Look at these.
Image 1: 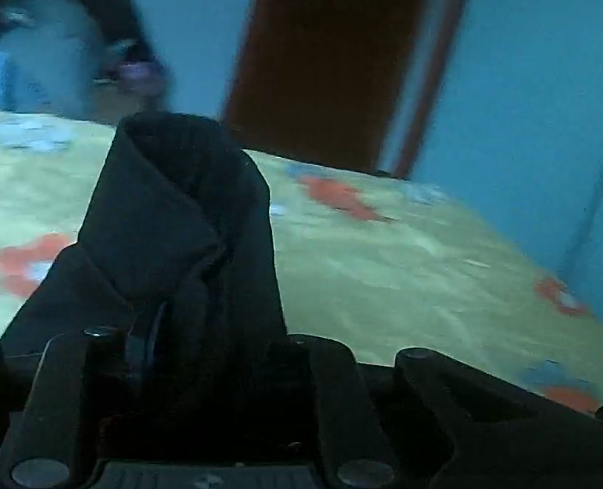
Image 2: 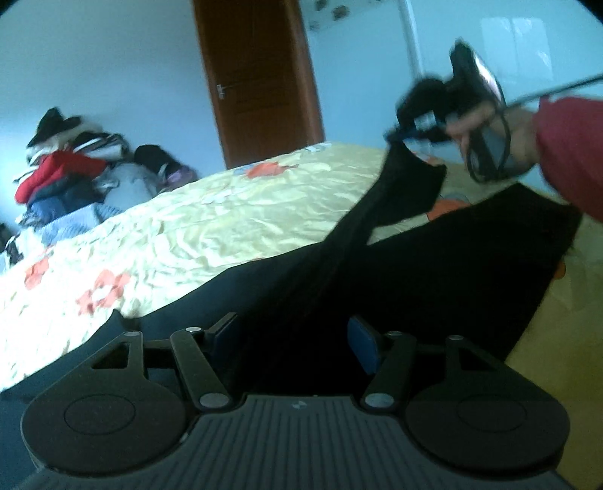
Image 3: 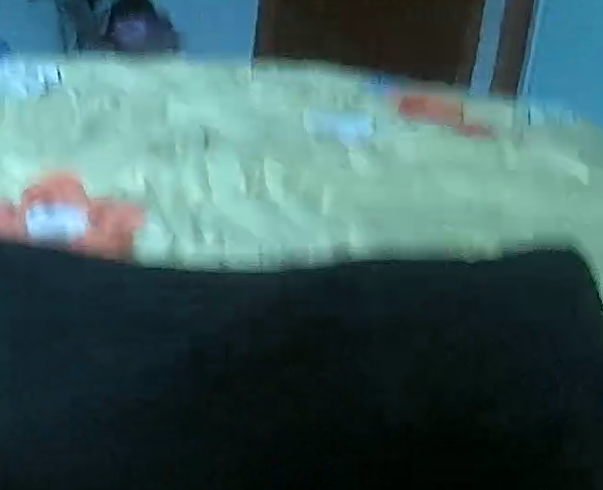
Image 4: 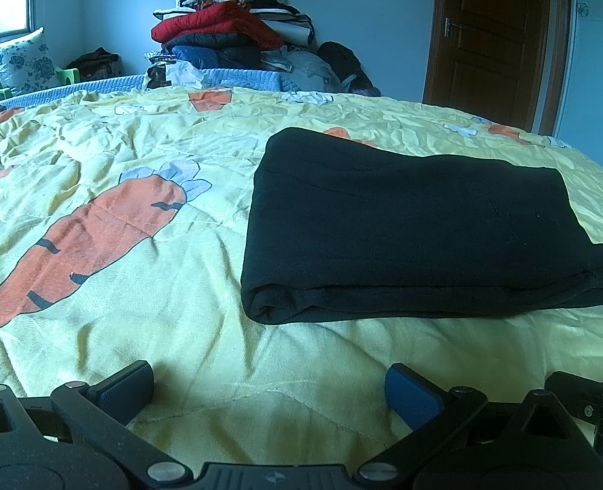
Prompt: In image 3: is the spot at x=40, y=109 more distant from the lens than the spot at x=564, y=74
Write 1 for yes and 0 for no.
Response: 0

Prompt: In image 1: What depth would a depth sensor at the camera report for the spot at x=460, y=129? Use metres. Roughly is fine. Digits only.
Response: 1.5

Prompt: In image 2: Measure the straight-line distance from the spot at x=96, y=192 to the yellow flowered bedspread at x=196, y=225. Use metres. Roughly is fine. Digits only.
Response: 1.6

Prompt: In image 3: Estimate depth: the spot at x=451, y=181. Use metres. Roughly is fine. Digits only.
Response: 0.5

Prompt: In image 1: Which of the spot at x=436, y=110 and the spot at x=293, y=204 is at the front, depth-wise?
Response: spot at x=293, y=204

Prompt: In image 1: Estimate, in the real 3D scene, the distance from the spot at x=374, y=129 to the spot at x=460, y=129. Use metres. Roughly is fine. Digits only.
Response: 1.3

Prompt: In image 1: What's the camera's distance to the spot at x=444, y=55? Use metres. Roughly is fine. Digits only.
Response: 1.6

